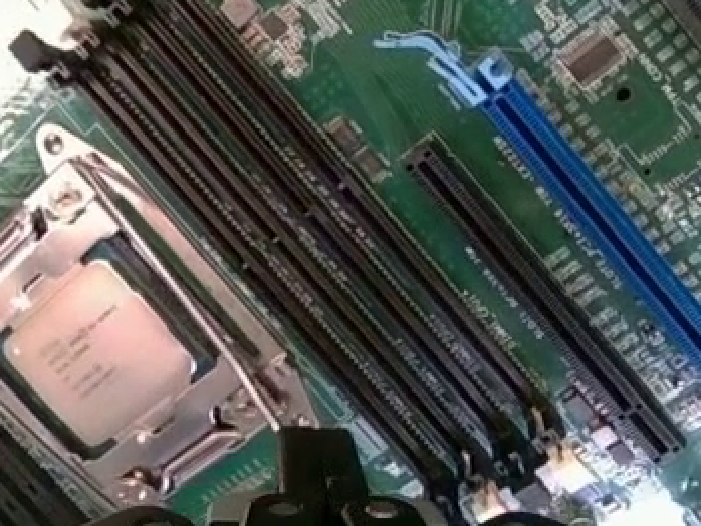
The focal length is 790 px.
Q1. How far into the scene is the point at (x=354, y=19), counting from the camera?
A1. 6.9 inches

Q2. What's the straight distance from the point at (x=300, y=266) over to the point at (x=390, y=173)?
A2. 1.2 inches

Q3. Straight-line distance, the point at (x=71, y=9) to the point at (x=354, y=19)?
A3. 2.5 inches

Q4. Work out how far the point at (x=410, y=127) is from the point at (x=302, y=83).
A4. 1.1 inches

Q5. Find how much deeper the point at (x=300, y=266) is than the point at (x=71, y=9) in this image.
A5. 1.0 inches

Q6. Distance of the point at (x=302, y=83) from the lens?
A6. 7.1 inches

